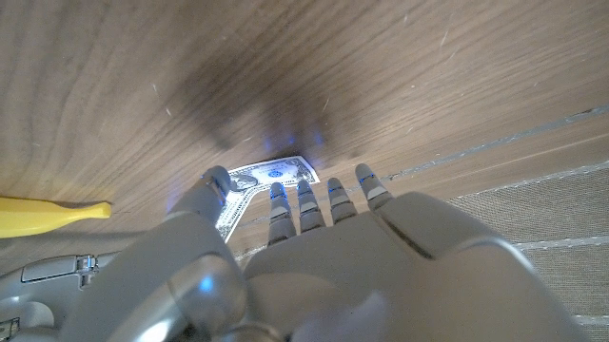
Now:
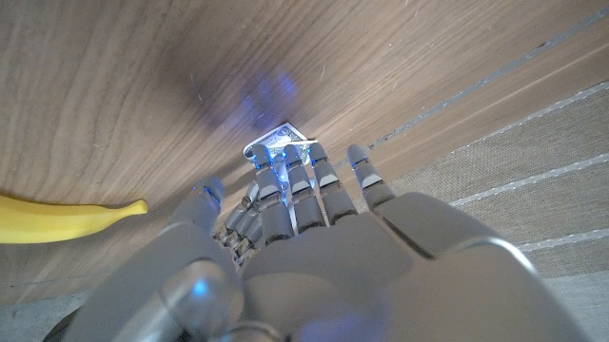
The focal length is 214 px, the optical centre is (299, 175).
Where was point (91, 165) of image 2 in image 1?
[36, 163]
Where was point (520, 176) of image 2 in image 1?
[530, 238]
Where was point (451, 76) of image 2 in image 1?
[477, 128]
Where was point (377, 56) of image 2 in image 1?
[395, 96]
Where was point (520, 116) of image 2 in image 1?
[539, 174]
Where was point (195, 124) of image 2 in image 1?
[165, 138]
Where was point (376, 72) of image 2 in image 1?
[391, 113]
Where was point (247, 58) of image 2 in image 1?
[230, 75]
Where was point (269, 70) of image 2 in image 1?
[259, 93]
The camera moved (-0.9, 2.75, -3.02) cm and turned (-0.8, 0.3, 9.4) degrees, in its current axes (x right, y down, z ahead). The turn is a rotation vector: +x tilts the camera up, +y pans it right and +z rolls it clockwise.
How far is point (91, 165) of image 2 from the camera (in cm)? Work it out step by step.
Same point in image 1: (36, 163)
Lens distortion: small
Corrected for the turn = (36, 163) rotated by (0.8, -0.3, -9.4) degrees = (35, 203)
Disparity in x = 35 − 91 = -56 px
Pixels from centre = 35 − 299 = -264 px
Depth = (focal length × move right − pixels from centre × move ahead) / disparity = (214 × (-0.9) − (-264) × (-3.02)) / (-56) = (-192.6 − 797.28) / (-56) = -989.88 / (-56) = 17.7 cm
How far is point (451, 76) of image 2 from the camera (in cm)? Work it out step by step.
Same point in image 1: (477, 128)
Lens distortion: small, but non-square pixels can throw off triangulation
Depth by eye ≈ 21.3 cm
